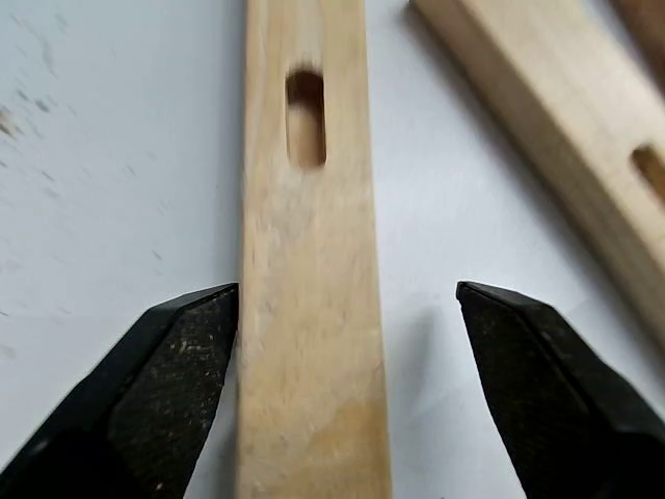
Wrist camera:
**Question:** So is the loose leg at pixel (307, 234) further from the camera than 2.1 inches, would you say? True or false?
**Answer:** true

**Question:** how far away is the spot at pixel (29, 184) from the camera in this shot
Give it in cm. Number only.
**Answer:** 10

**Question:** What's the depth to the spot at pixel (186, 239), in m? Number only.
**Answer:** 0.10

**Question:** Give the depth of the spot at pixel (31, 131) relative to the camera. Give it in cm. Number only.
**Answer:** 11

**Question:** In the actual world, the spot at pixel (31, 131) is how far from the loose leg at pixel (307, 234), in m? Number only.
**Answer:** 0.11

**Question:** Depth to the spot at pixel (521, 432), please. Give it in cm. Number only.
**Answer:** 7

